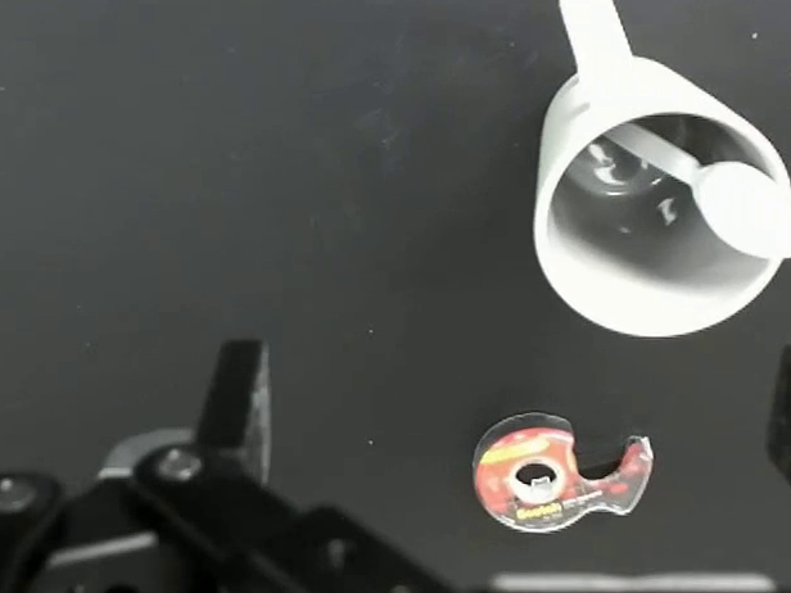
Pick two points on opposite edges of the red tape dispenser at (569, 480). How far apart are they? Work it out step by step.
Real size ≈ 9.0 cm
Opposite edges: (475, 459), (639, 497)
Apparent size = √((639 - 475)² + (497 - 459)²) = 168 px
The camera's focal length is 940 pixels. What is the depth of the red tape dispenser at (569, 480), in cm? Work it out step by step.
Depth = focal length · real size / apparent size = 940 · 9.0 / 168 = 50.4 cm
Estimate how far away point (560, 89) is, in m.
0.430
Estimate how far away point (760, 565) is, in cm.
52.9
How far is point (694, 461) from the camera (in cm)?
50.8
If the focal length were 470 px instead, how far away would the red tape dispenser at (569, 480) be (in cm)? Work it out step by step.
Depth = focal length · real size / apparent size = 470 · 9.0 / 168 = 25.2 cm
